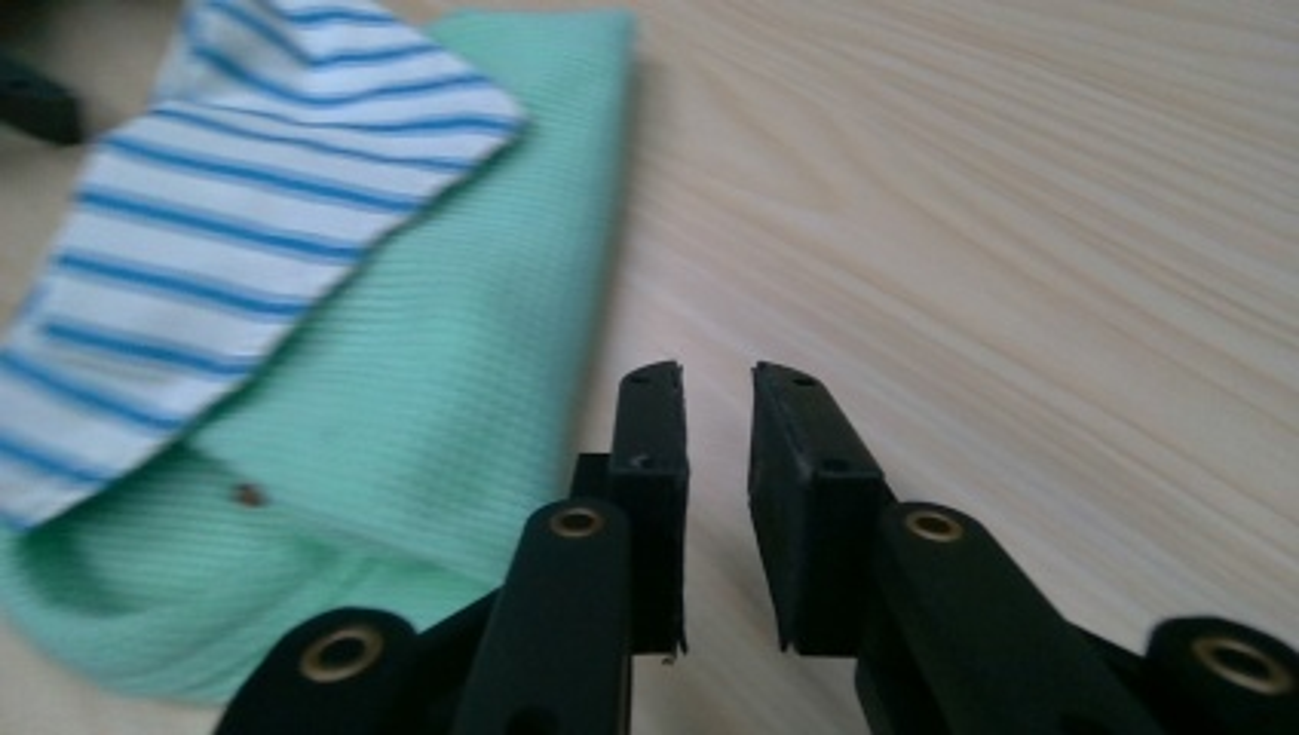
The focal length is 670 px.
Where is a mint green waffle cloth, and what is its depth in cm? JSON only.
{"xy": [390, 436], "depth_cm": 12.7}
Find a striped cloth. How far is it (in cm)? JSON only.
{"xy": [317, 120], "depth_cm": 19.1}
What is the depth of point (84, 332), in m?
0.156
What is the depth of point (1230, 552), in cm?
11.9
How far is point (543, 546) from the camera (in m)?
0.063
